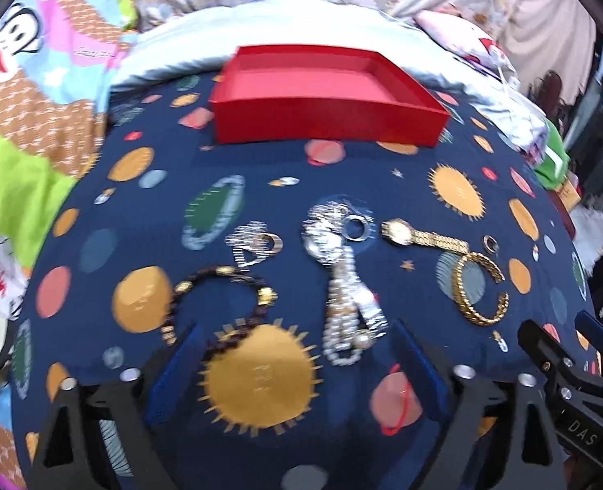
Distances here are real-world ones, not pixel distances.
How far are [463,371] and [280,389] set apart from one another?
0.314 feet

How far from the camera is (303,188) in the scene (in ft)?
0.654

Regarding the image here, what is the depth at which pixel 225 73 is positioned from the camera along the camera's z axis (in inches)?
9.23

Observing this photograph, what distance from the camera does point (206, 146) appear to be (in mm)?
226

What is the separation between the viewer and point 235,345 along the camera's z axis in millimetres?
133

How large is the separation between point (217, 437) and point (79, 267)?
17.2cm

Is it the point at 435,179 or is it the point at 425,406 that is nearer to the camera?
the point at 425,406

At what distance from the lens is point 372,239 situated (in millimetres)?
179

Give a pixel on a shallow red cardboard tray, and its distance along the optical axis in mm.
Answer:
(328,108), 205 mm

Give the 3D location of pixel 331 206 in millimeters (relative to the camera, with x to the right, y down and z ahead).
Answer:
(23, -29, 191)

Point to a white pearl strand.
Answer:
[346,311]

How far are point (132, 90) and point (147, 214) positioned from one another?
0.359 meters

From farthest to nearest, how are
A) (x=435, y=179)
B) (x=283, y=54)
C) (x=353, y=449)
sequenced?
(x=283, y=54) → (x=435, y=179) → (x=353, y=449)

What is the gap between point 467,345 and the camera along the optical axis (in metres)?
0.138

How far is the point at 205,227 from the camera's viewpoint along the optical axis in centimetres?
17.6

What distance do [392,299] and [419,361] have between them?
77 millimetres

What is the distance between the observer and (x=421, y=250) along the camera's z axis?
17.6cm

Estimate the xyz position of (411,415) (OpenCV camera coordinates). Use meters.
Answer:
(0.067, 0.102, 0.114)

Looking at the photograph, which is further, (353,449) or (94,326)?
(94,326)
